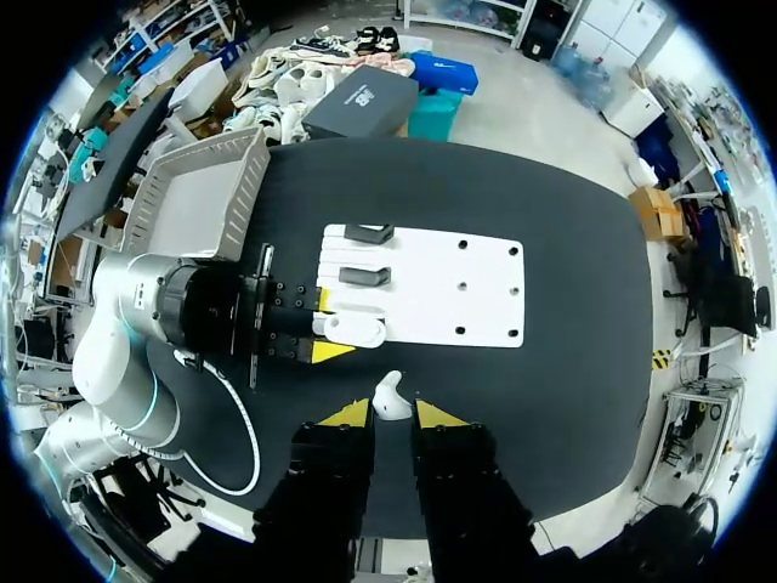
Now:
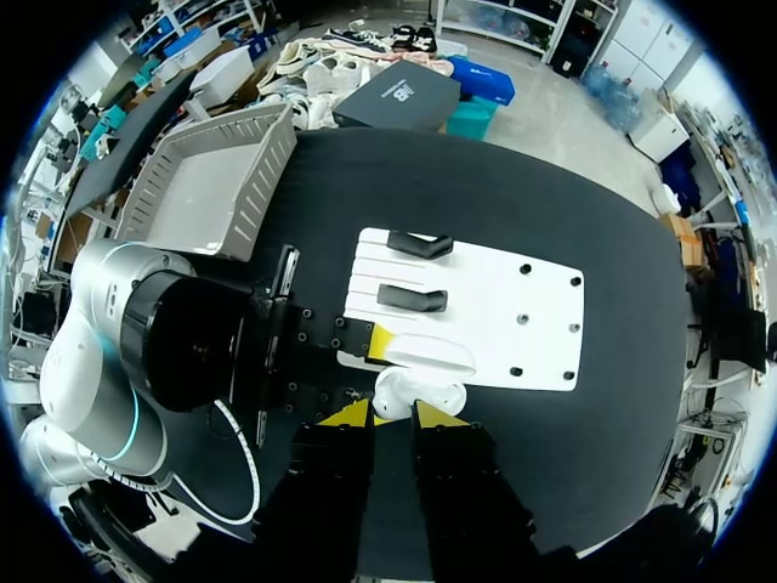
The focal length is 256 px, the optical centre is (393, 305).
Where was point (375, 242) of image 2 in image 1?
[336, 235]
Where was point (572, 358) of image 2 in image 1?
[515, 318]
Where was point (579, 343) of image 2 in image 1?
[522, 304]
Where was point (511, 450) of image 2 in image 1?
[467, 401]
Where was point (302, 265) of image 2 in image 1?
[278, 256]
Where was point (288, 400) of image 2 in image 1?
[270, 346]
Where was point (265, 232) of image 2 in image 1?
[250, 236]
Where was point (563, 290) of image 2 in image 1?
[501, 259]
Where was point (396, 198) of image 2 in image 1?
[352, 198]
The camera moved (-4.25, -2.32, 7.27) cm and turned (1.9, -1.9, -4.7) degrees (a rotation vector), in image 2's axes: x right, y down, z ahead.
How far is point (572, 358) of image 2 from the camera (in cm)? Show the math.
Match in image 1: (515, 318)
Lens distortion: too large to triangulate
Depth ≈ 26.2 cm
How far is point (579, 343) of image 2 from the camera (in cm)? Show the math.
Match in image 1: (522, 304)
Lens distortion: too large to triangulate
Depth ≈ 26.5 cm
